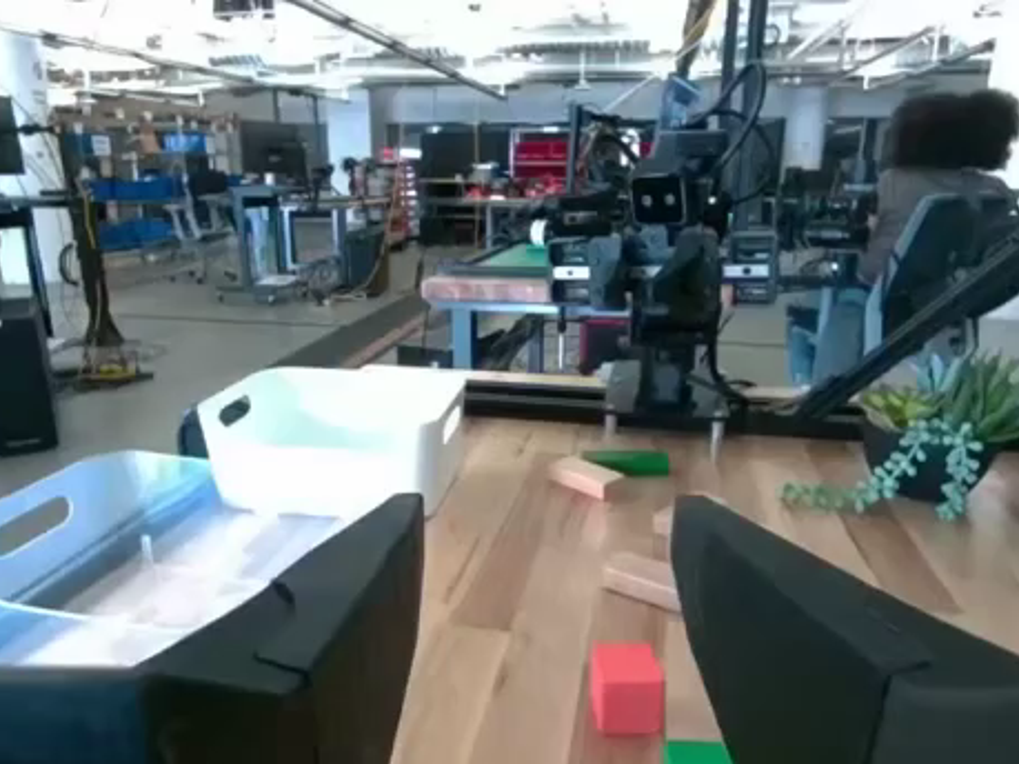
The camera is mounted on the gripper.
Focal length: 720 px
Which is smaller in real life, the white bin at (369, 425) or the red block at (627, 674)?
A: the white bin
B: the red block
B
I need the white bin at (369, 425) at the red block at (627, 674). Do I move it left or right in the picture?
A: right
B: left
A
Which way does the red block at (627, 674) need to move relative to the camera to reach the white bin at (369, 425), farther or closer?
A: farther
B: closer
A
